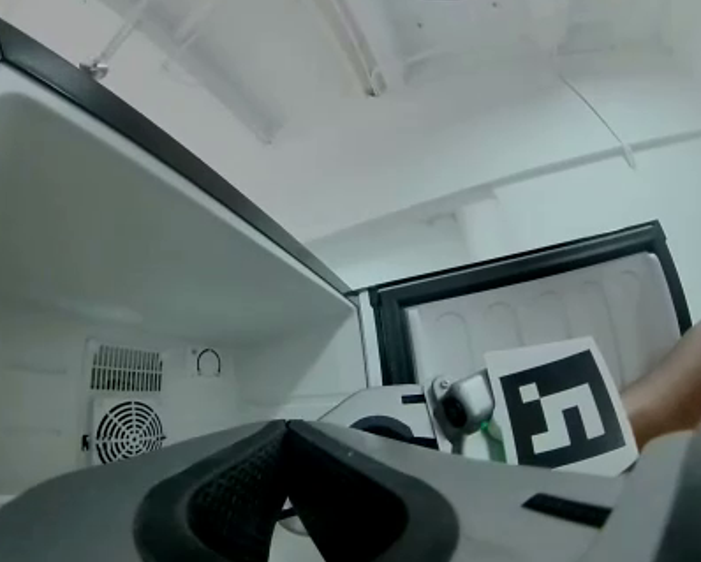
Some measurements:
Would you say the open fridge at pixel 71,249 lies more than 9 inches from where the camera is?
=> no
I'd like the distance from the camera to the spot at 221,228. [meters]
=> 0.152 meters
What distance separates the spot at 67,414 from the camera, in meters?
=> 0.152 meters
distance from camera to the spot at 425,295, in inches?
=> 13.7 inches
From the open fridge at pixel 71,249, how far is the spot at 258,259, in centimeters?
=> 13.5 centimeters
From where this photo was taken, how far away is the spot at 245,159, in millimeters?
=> 2714 millimeters
